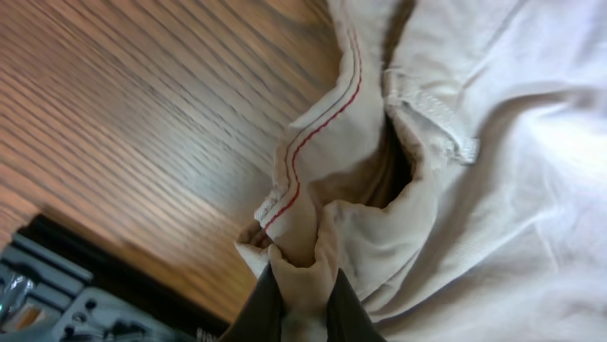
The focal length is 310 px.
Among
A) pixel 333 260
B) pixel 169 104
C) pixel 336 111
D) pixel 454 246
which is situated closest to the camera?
pixel 333 260

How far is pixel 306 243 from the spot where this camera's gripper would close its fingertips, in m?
0.011

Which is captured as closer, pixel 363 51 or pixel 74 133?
pixel 363 51

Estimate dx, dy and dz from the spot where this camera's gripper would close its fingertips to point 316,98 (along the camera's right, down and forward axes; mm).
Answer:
(7, -71, 60)

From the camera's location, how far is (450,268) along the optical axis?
0.616 feet

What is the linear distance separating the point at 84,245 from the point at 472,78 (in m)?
0.253

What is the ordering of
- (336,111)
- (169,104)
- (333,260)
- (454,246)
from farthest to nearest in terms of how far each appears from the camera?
(454,246) > (169,104) > (336,111) > (333,260)

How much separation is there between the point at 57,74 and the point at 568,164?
27.3cm

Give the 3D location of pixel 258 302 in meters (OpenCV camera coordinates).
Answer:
(-0.010, 0.029, 0.069)

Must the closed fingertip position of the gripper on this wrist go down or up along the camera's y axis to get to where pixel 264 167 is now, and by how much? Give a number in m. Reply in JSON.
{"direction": "up", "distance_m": 0.036}

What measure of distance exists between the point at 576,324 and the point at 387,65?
23.6 centimetres

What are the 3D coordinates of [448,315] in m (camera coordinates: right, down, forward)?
(0.098, 0.098, 0.208)

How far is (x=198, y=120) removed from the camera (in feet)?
0.536

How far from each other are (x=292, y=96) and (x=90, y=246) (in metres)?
0.171

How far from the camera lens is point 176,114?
0.162 metres

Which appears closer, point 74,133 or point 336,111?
point 336,111

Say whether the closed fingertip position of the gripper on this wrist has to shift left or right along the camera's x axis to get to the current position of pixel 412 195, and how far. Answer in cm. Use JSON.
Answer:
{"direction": "right", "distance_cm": 5.3}

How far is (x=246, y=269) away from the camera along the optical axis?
0.213 m

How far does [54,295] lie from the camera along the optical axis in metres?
0.201

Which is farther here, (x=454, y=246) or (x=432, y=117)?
(x=454, y=246)

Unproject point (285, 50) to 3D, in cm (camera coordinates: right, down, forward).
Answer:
(-0.9, -5.7, 14.5)

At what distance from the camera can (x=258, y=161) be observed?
17.3 cm

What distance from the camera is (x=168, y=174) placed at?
18.0cm

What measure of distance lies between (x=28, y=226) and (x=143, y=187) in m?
0.080

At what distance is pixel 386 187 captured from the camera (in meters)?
0.164

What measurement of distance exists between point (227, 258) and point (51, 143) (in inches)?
4.87

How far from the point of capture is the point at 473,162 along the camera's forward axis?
16.6 cm
